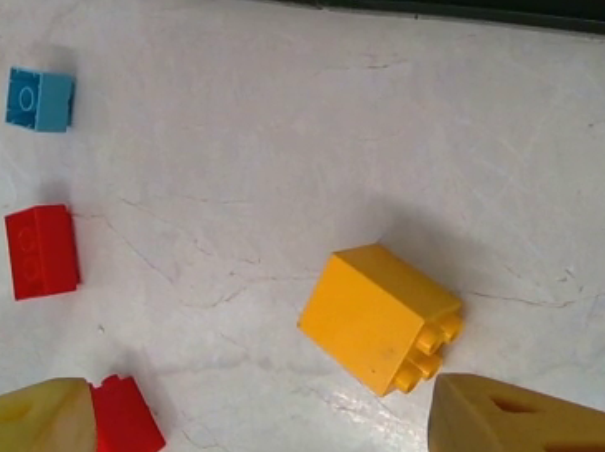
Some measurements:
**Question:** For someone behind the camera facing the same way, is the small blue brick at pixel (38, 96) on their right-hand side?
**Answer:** No.

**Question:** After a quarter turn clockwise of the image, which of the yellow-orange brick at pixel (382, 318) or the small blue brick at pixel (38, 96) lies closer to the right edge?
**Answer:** The small blue brick.

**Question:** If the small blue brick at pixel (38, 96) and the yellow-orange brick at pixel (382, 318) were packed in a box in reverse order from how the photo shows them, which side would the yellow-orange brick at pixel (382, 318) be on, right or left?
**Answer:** Left.

